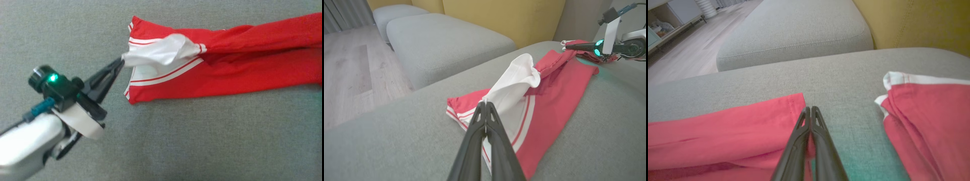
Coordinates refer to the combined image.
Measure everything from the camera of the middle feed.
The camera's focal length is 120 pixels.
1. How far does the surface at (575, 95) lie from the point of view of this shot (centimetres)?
about 26.5 cm
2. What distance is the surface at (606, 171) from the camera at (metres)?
about 0.174 m
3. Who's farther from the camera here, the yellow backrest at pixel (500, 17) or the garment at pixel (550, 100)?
the yellow backrest
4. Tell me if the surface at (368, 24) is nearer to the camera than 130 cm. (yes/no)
no
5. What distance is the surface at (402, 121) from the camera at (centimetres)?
about 23.8 cm
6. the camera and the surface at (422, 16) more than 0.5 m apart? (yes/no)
yes
